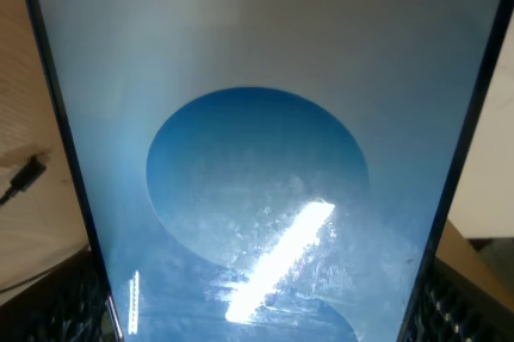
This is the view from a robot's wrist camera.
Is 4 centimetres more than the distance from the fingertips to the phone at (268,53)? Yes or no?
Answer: No
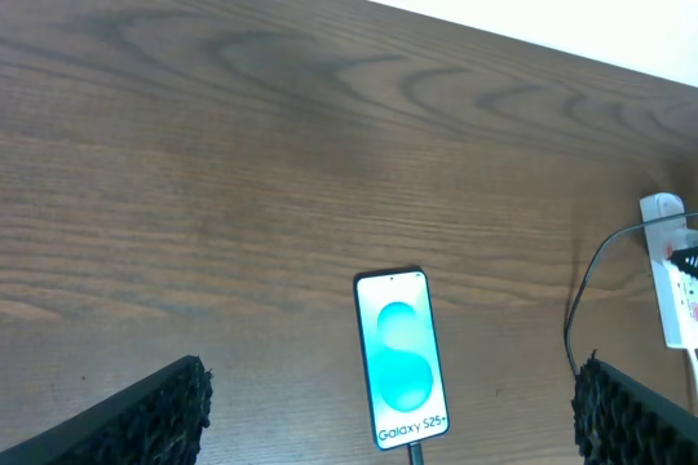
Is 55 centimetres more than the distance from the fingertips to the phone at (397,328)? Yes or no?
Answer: Yes
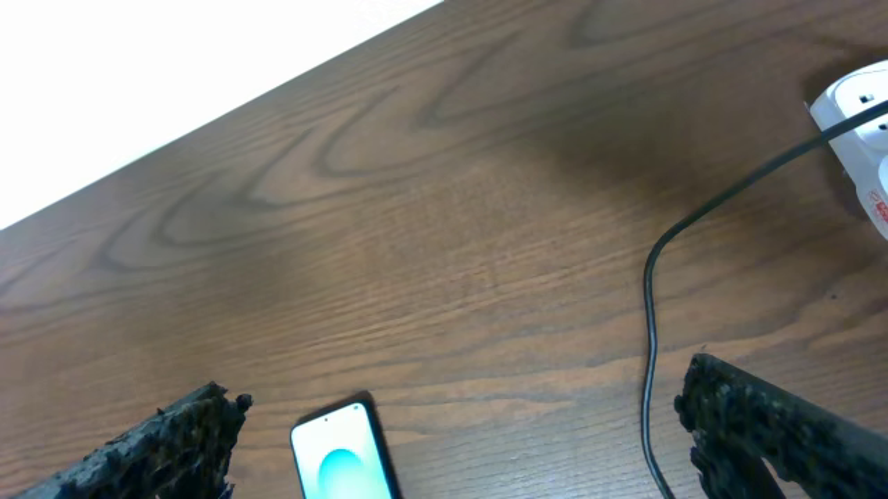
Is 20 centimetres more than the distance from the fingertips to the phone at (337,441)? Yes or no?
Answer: No
